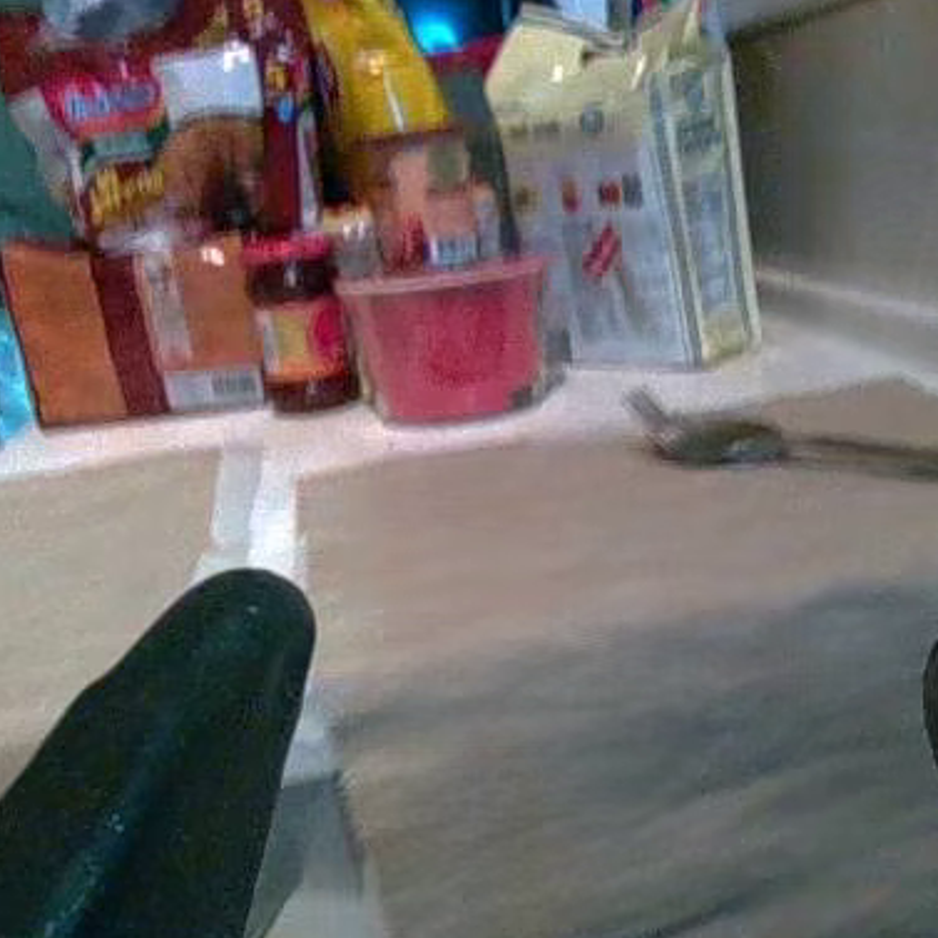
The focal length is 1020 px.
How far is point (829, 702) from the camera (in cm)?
34.5
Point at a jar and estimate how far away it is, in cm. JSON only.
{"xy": [302, 322], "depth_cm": 63.2}
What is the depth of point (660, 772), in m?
0.339
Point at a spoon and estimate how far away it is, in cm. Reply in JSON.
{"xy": [844, 451], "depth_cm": 44.4}
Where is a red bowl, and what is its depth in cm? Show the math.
Location: (451, 337)
Edge pixels: (360, 357), (545, 331)
Size in pixels = √((545 - 360)² + (357 - 331)²) = 187 px
True size ≈ 10.8 cm
Distance = focal length · true size / size in pixels = 1020 · 10.8 / 187 = 58.9 cm
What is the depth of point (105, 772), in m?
0.066
